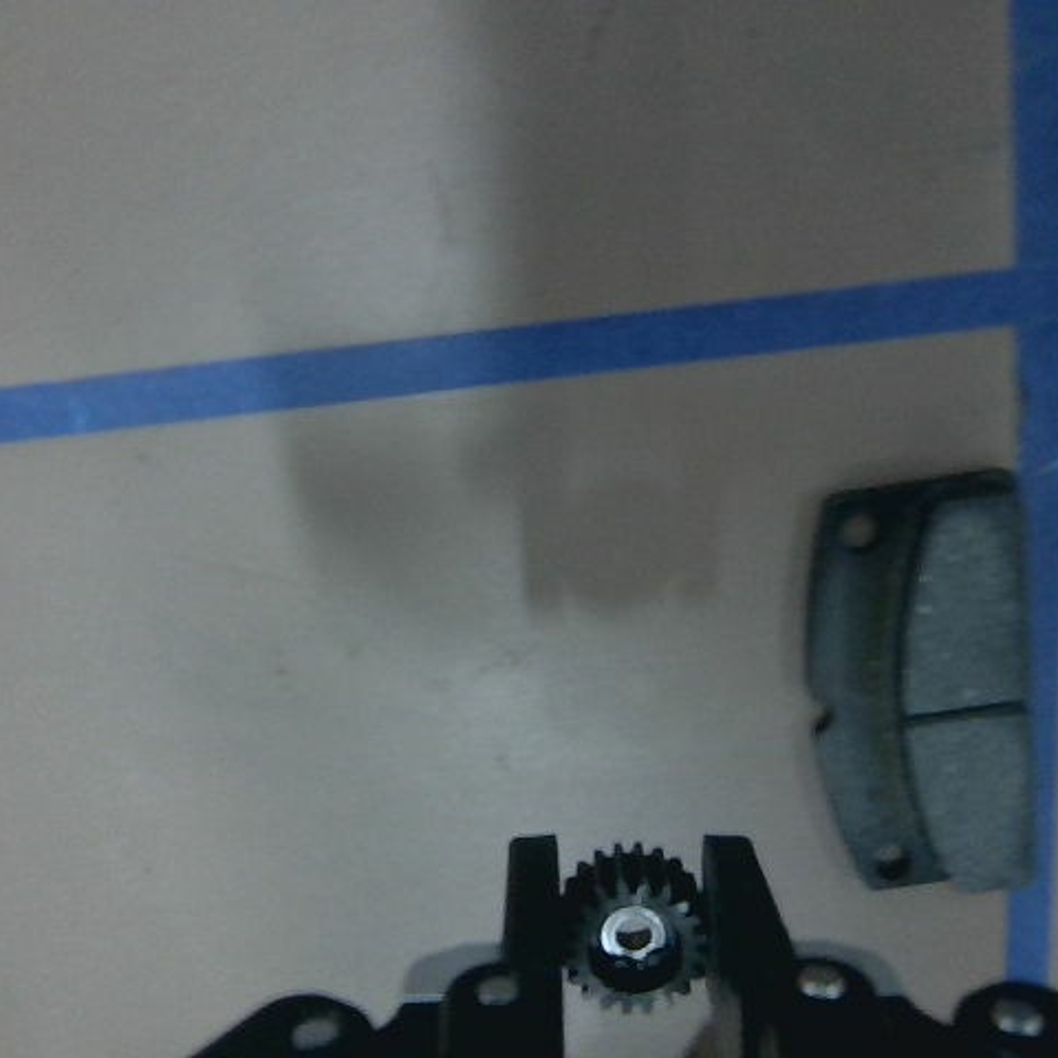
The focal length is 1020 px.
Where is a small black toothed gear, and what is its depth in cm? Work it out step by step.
Pixel: (629, 902)
Opposite edges: (632, 849), (637, 1007)
Size in the image = √((637 − 632)² + (1007 − 849)²) = 158 px
True size ≈ 2.2 cm
Depth = focal length × true size / size in the image = 1020 × 2.2 / 158 = 14.2 cm
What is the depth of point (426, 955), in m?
0.214
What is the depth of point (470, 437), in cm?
17.6
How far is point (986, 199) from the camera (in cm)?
16.5
